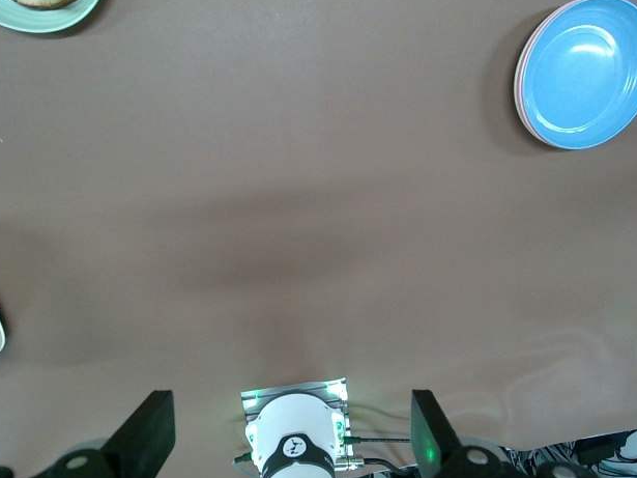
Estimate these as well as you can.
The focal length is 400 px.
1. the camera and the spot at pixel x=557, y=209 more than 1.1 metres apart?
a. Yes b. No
b
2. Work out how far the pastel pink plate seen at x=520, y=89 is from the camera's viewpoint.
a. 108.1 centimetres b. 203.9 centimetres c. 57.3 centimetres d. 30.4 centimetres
c
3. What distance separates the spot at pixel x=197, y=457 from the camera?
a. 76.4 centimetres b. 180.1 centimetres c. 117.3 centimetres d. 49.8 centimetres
a
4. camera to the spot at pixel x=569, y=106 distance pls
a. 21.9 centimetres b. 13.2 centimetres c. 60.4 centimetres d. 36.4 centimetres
c
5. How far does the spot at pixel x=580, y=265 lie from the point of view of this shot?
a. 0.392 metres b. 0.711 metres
b
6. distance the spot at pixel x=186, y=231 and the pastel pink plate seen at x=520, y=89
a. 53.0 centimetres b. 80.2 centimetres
a
